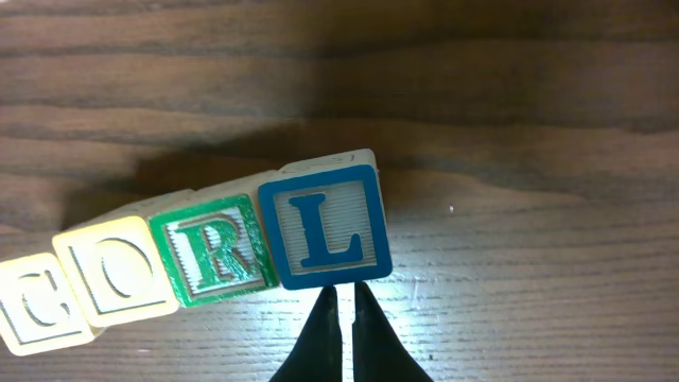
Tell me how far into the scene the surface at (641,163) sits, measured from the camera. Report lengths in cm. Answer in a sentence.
The surface at (641,163) sits about 10.4 centimetres away.
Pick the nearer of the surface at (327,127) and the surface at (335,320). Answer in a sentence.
The surface at (335,320) is closer.
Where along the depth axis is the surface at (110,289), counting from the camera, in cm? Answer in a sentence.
The camera is 9.7 centimetres from the surface at (110,289).
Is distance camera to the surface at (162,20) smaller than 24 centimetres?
yes
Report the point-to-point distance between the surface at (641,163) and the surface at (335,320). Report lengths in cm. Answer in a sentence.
It comes to 10.4 centimetres.
